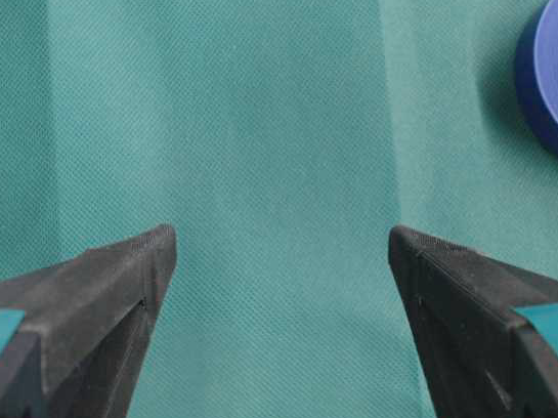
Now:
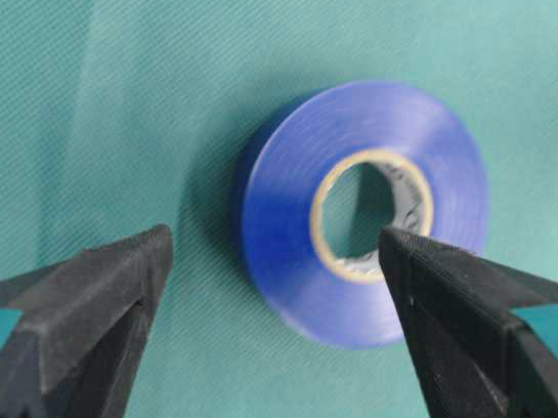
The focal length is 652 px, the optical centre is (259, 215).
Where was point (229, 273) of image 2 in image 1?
[534, 149]
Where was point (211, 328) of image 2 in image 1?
[533, 196]
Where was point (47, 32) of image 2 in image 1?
[351, 11]
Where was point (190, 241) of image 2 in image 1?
[495, 131]
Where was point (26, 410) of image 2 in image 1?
on the gripper
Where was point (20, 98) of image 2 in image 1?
[346, 61]
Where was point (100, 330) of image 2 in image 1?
on the gripper
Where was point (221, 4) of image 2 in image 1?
out of view
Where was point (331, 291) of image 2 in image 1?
out of view
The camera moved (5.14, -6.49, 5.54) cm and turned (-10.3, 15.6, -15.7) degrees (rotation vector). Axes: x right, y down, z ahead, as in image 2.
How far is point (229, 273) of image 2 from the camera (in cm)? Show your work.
In image 1: (534, 149)
Lens distortion: small
With the camera's turn undone = (534, 149) rotated by (10.3, -15.6, 15.7) degrees = (370, 88)
Shift in y = 88 - 273 = -185 px
Pixels from centre = 88 - 215 = -127 px
Depth = (focal length · move down - pixels from centre · move ahead) / shift = (652 · (-6.49) - (-127) · 5.54) / (-185) = (-4231.48 - (-703.58)) / (-185) = -3527.9 / (-185) = 19.1 cm
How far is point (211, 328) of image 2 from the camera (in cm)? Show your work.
In image 1: (533, 196)
Lens distortion: small
With the camera's turn undone = (533, 196) rotated by (10.3, -15.6, 15.7) degrees = (356, 131)
Shift in y = 131 - 328 = -197 px
Pixels from centre = 131 - 215 = -84 px
Depth = (focal length · move down - pixels from centre · move ahead) / shift = (652 · (-6.49) - (-84) · 5.54) / (-197) = (-4231.48 - (-465.36)) / (-197) = -3766.12 / (-197) = 19.1 cm
